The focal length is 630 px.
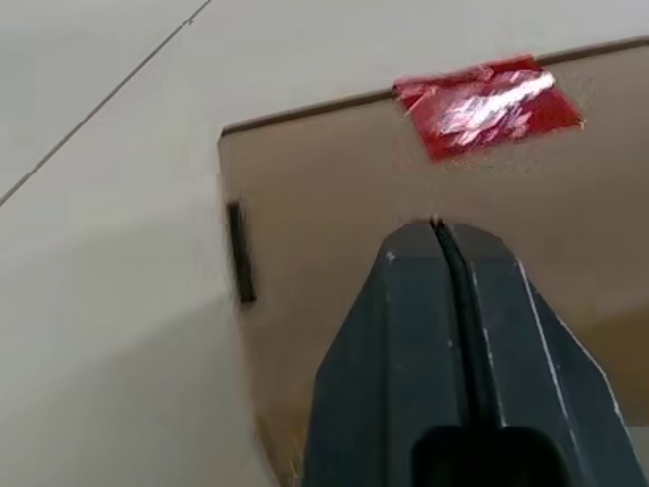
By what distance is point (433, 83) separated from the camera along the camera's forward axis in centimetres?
17.3

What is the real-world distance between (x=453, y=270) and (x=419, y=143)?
88mm

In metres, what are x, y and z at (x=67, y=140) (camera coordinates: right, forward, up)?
(-0.120, 0.304, 0.049)

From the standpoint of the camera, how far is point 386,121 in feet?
0.541

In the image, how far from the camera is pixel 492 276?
70 millimetres

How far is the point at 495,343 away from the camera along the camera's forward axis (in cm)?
6.2

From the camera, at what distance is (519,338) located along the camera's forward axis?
0.208 feet

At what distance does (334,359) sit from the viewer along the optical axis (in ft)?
0.217

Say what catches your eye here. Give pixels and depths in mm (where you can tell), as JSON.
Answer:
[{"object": "red tape", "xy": [487, 110], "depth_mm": 162}, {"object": "box", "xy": [646, 232]}]

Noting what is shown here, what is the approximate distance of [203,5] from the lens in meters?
0.396

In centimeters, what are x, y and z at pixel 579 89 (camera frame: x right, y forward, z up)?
(7.0, 16.3, 4.2)

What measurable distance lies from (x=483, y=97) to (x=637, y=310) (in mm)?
79

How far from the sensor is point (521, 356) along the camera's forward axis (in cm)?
6.2
